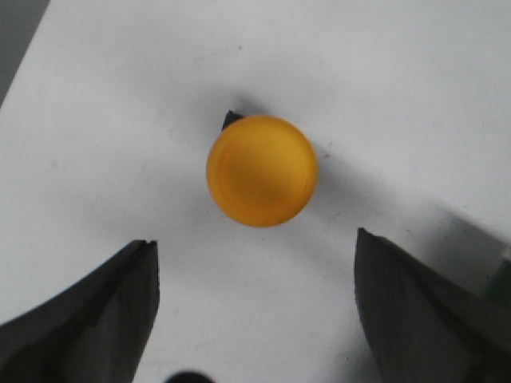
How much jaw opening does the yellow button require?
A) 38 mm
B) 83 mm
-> A
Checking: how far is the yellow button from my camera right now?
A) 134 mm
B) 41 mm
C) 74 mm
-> A
